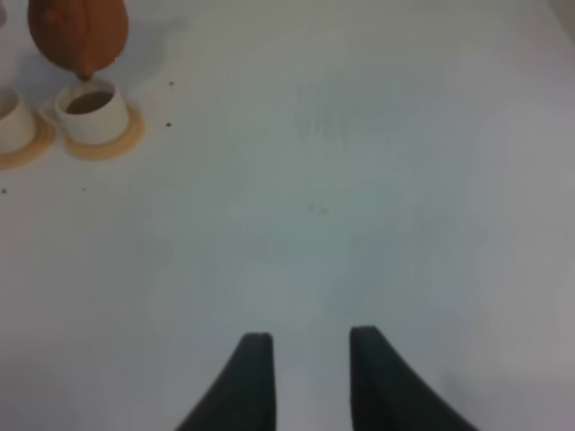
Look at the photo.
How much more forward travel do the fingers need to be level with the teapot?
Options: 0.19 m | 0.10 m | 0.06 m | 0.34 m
0.34 m
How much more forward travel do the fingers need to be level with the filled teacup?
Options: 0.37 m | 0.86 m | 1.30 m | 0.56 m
0.37 m
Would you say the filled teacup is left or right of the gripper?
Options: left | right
left
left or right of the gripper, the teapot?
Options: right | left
left
